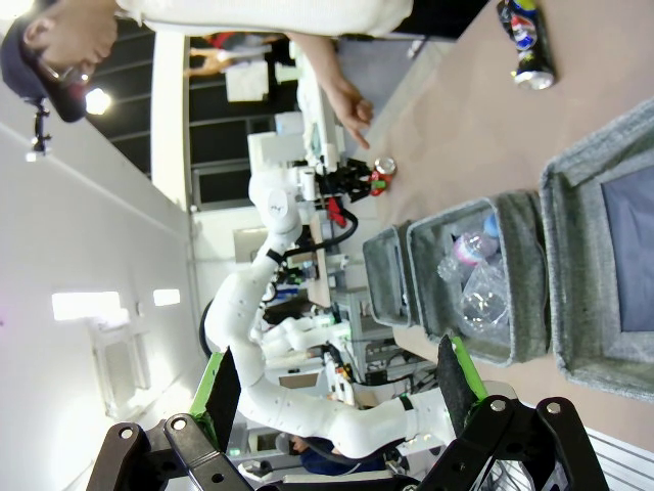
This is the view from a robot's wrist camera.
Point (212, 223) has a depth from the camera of 572.5 cm.
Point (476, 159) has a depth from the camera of 56.5 cm.
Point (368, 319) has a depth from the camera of 236.2 cm.
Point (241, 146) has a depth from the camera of 578.1 cm.
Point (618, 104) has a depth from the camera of 27.0 cm.
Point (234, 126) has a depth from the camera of 574.9 cm.
